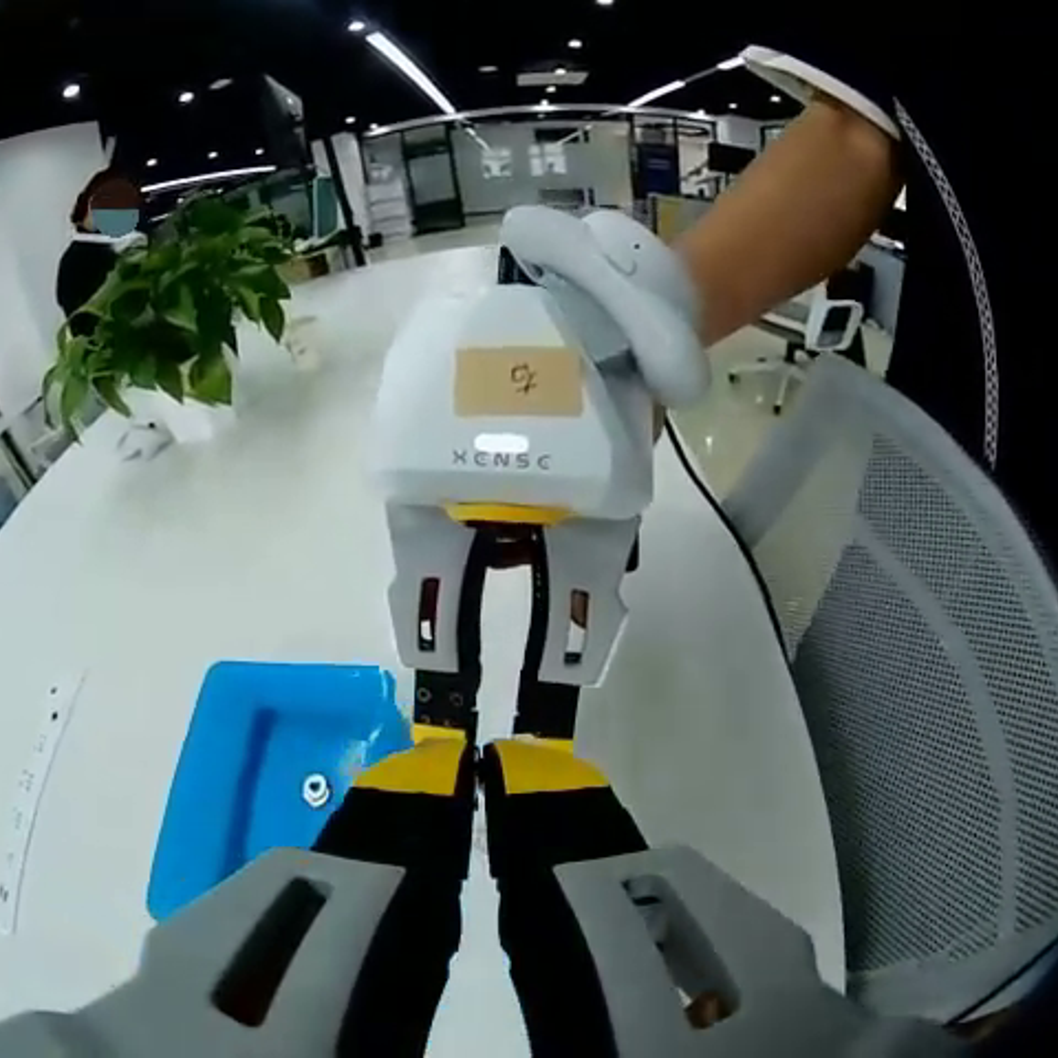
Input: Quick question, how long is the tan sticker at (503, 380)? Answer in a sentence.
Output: At full length, the tan sticker at (503, 380) measures close to 2.7 cm.
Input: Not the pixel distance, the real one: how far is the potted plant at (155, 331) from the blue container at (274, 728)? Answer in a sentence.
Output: The distance from the potted plant at (155, 331) to the blue container at (274, 728) is 46.3 cm.
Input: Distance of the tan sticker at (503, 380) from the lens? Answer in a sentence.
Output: Relative to the camera, the tan sticker at (503, 380) sits at a depth of 9.3 cm.
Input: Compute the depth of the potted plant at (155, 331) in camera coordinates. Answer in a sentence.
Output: The potted plant at (155, 331) lies at roughly 41.4 cm from the camera.
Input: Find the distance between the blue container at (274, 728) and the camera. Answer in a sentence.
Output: The blue container at (274, 728) has a depth from the camera of 26.2 cm.
